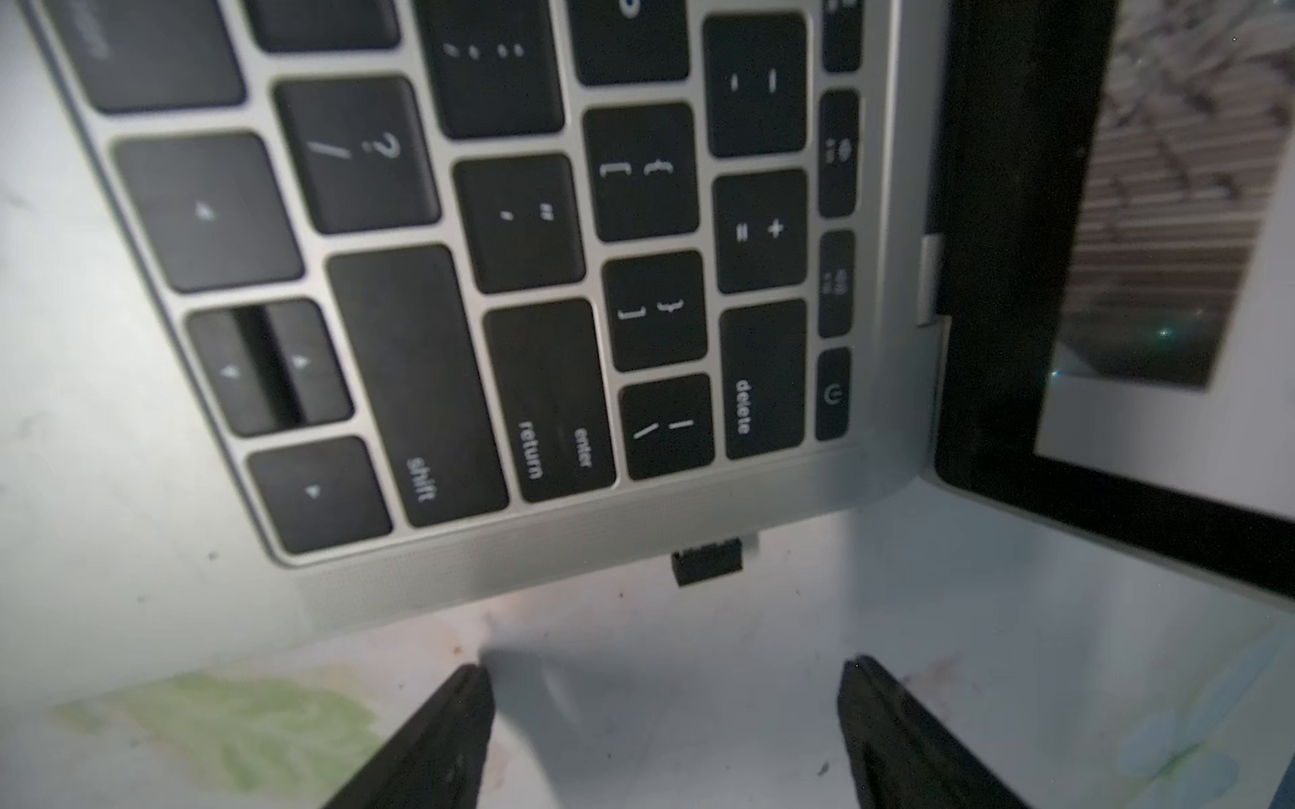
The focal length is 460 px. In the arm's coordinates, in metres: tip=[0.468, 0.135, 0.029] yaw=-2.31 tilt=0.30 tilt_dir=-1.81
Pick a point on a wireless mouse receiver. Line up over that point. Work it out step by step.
Wireless mouse receiver: pixel (707, 557)
Spot straight below the gripper: (643, 636)
Offset right in the image ≈ 0.013 m
Offset up in the image ≈ 0.021 m
Image right, in the arm's axes = (cos(yaw), sin(yaw)) = (cos(-2.31), sin(-2.31)) = (-0.674, -0.739)
Image up, in the arm's axes = (-sin(yaw), cos(yaw)) = (0.739, -0.674)
Move = offset right * image right + offset up * image up = 0.013 * (-0.674, -0.739) + 0.021 * (0.739, -0.674) = (0.007, -0.024) m
Goal = tip + move = (0.468, 0.135) + (0.007, -0.024) = (0.475, 0.111) m
Distance to move = sqrt(0.007^2 + (-0.024)^2) = 0.025 m
Lined up to begin with (within 0.02 m)? 0.025 >= 0.02, so no
